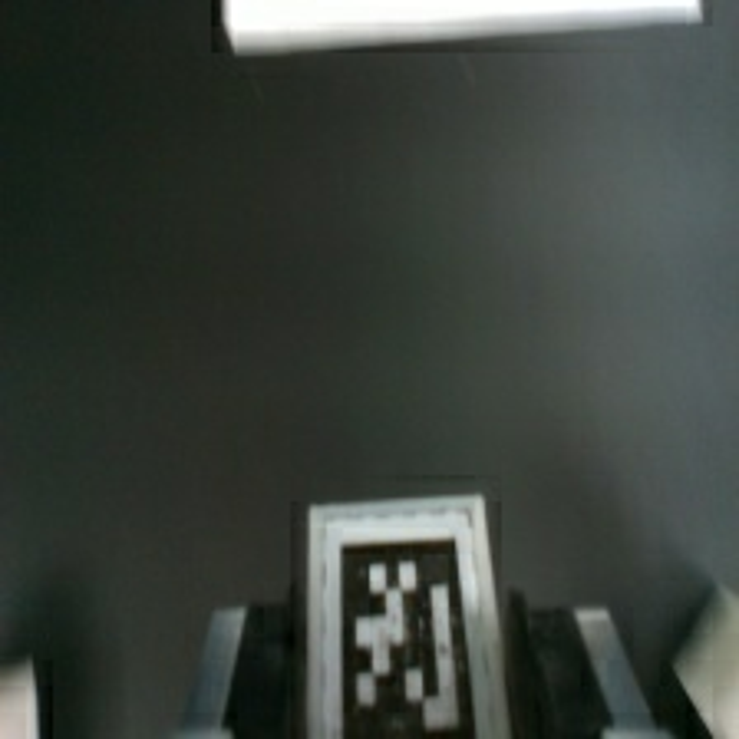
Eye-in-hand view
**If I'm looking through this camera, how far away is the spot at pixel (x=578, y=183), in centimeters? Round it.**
Maybe 24 centimeters.

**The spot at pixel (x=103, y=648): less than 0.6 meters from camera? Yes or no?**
Yes

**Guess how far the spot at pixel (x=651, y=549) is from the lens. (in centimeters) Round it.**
I'd estimate 25 centimeters.

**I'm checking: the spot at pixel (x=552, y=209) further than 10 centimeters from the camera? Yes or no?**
Yes

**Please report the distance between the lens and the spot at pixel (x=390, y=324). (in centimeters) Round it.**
23 centimeters from the camera.

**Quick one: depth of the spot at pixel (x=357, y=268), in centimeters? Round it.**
About 23 centimeters from the camera.

